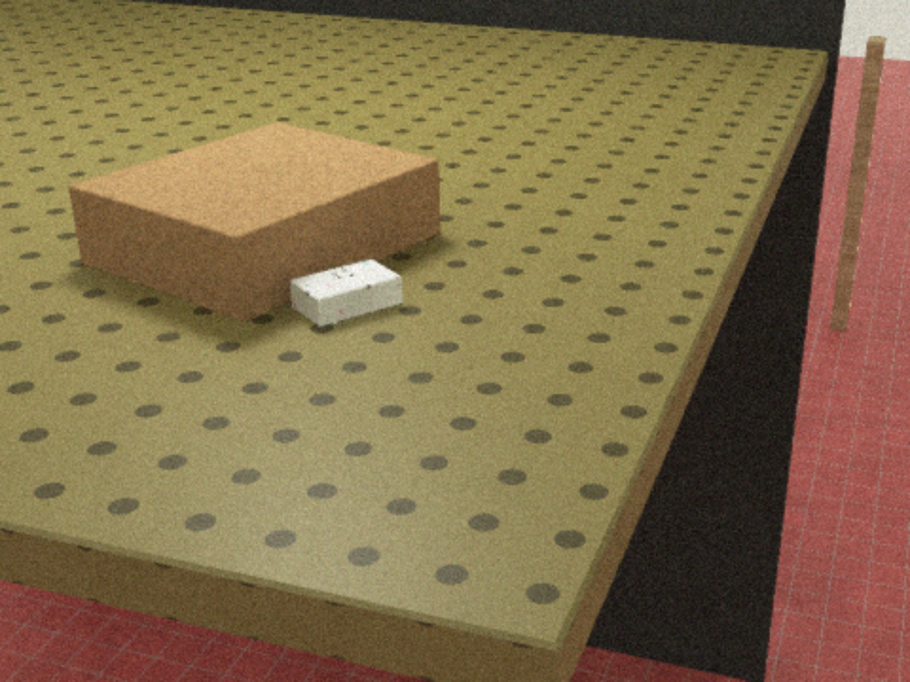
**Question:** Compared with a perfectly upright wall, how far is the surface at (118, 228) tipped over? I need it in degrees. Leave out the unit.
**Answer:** 0

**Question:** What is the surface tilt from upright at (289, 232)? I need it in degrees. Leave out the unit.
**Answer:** 0

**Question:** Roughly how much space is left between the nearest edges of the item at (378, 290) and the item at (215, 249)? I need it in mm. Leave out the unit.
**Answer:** 6

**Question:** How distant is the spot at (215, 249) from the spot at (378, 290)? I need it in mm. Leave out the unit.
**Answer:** 87

